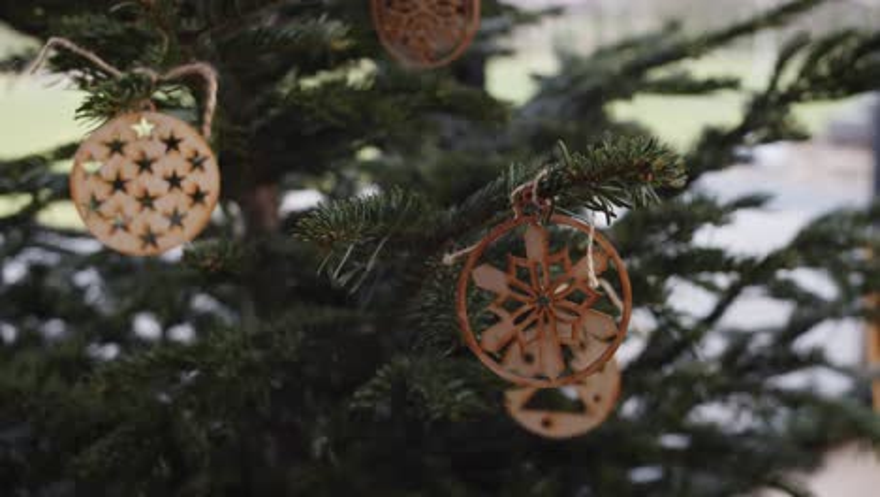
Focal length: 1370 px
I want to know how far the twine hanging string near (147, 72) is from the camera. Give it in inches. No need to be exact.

24 in.

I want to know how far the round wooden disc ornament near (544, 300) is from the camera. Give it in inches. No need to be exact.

25 in.

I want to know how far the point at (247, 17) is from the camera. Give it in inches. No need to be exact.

27 in.

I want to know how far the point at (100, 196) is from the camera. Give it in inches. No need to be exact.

27 in.

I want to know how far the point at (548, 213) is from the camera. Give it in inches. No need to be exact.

23 in.

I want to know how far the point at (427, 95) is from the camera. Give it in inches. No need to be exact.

31 in.

